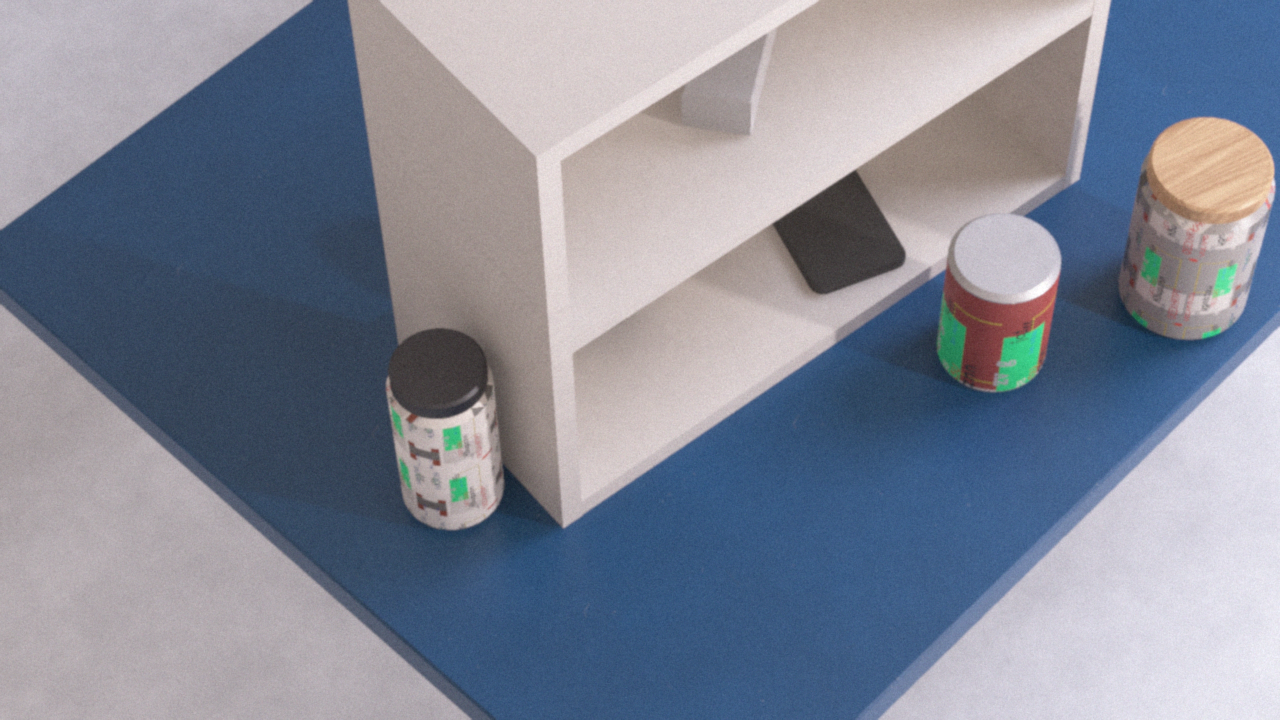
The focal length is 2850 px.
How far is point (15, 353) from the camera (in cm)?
274.4
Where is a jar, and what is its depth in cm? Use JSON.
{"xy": [1196, 228], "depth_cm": 185.5}
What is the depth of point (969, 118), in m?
2.054
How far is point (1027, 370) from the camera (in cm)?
192.1
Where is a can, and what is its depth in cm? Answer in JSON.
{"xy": [998, 301], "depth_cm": 184.7}
